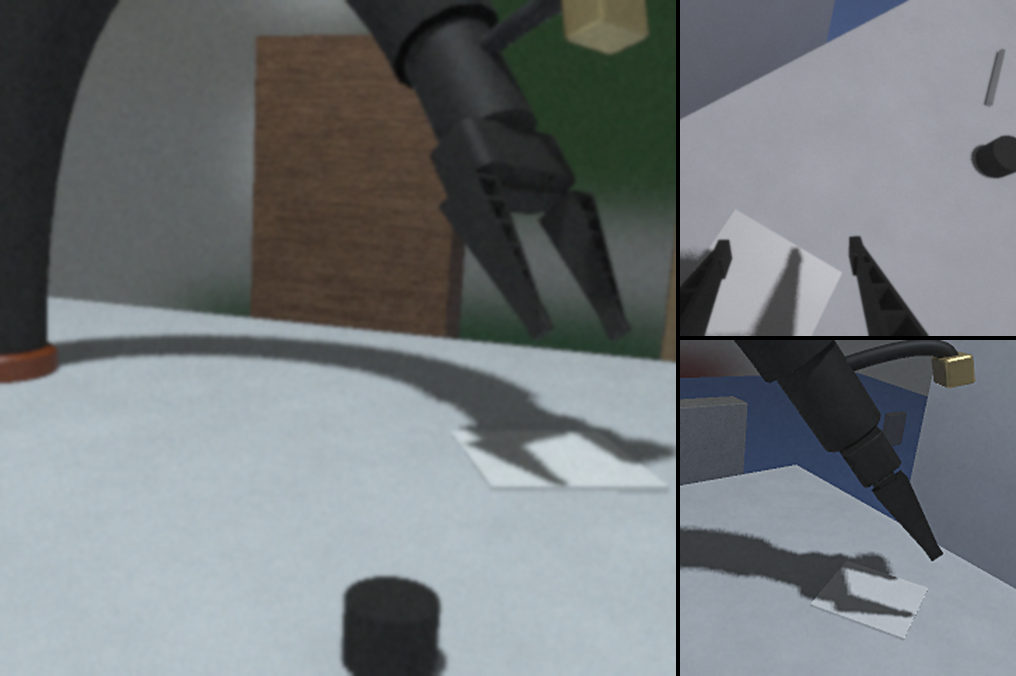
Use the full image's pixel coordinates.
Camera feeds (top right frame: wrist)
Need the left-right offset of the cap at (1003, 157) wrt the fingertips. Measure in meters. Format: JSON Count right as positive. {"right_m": 0.18}
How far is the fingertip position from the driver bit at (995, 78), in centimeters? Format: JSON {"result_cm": 29}
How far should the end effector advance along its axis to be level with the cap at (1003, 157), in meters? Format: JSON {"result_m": 0.11}
